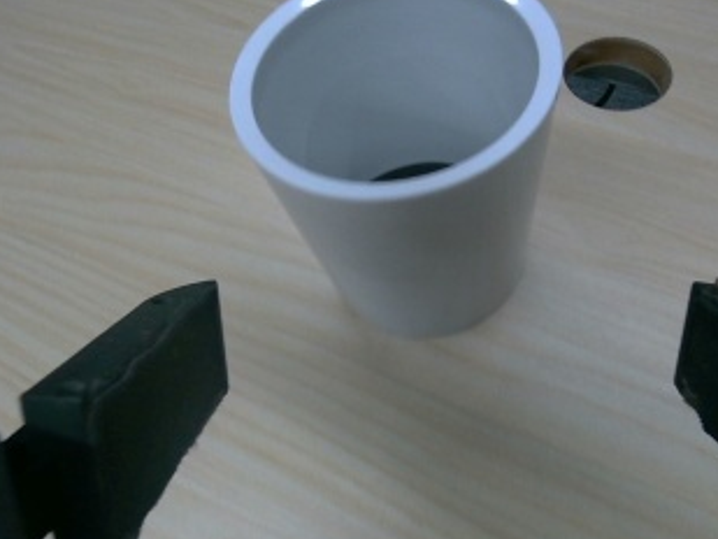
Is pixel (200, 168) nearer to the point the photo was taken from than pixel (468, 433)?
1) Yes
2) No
2)

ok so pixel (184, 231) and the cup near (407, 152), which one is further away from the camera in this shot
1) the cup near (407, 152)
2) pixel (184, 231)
2)

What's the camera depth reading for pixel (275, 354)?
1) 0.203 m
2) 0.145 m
1)

